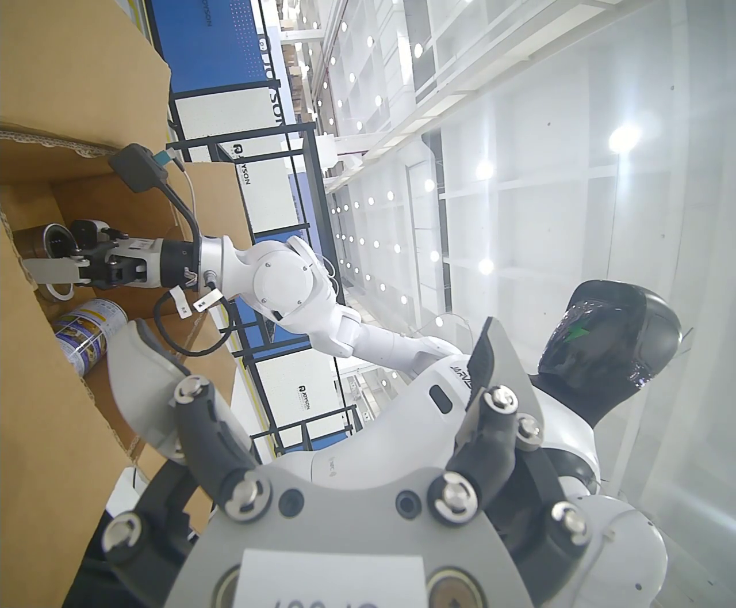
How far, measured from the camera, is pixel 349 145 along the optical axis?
5.503 metres

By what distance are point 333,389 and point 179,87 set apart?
3706 millimetres

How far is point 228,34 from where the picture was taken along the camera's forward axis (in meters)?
2.341

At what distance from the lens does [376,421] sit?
1.777ft

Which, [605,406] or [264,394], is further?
[264,394]

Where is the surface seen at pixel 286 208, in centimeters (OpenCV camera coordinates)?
(-71.9, -110.7, 302.4)

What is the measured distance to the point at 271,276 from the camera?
32.0cm

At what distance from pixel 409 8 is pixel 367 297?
558.7cm

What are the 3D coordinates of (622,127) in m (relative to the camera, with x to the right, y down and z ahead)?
(2.496, -1.672, 2.299)

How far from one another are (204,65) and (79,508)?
348.2 cm

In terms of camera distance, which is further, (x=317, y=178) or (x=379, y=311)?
(x=379, y=311)

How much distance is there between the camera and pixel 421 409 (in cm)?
48.1

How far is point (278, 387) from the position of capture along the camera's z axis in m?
3.618

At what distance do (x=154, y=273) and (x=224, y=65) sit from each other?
3254mm

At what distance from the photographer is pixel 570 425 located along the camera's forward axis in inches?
15.81

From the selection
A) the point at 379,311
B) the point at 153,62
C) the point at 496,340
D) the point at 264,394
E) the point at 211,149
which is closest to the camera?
the point at 496,340

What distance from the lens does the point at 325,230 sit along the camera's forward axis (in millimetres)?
1104

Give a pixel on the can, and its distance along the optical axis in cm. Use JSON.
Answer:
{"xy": [85, 333], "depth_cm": 28.8}
